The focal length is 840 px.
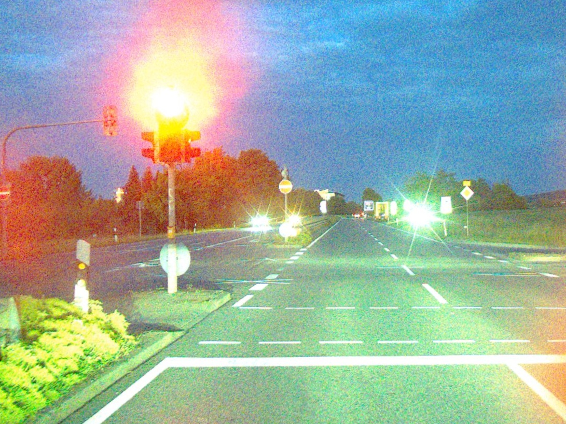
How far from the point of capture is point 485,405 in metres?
6.61

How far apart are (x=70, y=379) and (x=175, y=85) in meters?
8.91

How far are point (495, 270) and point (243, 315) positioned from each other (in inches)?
475

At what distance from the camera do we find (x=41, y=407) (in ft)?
19.3

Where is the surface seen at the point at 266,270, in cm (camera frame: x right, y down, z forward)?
(-43, 153, 2310)

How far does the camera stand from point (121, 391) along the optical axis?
7.39 m

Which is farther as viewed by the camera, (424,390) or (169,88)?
(169,88)

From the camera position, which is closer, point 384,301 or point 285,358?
point 285,358

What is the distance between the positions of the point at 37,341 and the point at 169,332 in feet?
10.1

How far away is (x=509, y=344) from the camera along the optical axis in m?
9.63

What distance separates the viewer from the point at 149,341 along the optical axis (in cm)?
947

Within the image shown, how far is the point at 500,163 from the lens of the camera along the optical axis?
48563 millimetres

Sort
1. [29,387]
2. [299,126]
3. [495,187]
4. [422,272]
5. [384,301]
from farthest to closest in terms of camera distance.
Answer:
[495,187]
[299,126]
[422,272]
[384,301]
[29,387]

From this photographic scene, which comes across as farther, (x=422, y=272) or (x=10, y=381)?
(x=422, y=272)

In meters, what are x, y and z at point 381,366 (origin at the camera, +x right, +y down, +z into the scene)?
(0.99, 1.48, 8.37)

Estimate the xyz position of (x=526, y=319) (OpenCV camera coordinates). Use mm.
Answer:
(3578, 1499, 12047)

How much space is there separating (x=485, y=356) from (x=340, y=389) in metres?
2.32

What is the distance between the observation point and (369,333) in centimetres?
1075

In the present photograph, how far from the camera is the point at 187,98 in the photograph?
1476 cm

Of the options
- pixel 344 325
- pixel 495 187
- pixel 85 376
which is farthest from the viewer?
pixel 495 187

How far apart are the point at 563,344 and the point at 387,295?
20.4 feet

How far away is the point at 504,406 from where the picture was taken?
21.5 feet

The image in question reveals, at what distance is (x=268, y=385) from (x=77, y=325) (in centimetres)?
174
